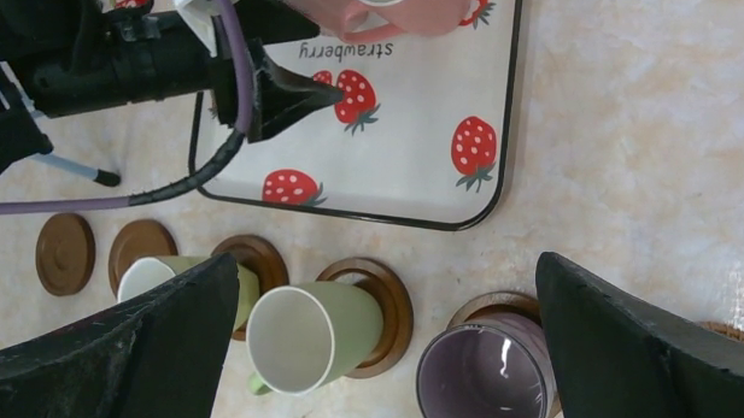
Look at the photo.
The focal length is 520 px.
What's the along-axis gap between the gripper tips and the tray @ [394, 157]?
Around 257mm.
